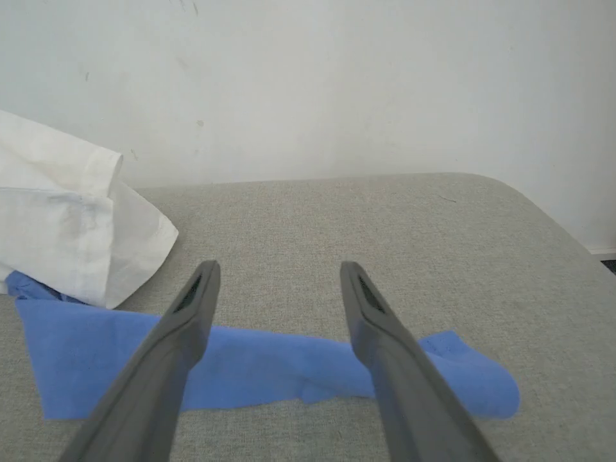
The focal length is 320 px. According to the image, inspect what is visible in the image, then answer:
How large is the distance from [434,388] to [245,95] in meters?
0.493

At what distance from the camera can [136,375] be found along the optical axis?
65 mm

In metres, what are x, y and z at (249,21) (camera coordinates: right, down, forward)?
(-0.079, -0.283, 0.417)

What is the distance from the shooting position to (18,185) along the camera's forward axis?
195mm

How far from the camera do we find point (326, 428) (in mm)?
184

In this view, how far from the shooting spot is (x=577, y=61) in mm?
498

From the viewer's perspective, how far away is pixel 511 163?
1.974 ft

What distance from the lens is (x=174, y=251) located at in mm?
295

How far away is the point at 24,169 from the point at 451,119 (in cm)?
56.6

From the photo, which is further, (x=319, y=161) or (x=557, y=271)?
(x=319, y=161)

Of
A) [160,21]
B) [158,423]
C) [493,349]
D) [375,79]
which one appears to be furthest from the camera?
[375,79]

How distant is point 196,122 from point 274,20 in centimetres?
18.8

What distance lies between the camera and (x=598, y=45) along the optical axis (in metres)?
0.485

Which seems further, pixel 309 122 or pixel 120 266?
pixel 309 122

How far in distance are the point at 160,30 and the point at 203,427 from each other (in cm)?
47.5

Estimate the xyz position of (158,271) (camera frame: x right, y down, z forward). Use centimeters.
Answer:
(-13.3, 3.6, 27.0)

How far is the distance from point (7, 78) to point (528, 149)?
86.1 centimetres

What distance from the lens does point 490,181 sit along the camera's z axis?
0.463m

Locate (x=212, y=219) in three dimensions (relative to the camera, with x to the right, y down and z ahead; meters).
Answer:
(-0.106, -0.012, 0.342)

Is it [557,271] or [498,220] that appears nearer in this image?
[557,271]

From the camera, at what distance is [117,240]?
230mm

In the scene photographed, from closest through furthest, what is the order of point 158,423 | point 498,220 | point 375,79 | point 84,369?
point 158,423 → point 84,369 → point 498,220 → point 375,79

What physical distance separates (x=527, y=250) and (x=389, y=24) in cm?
34.0
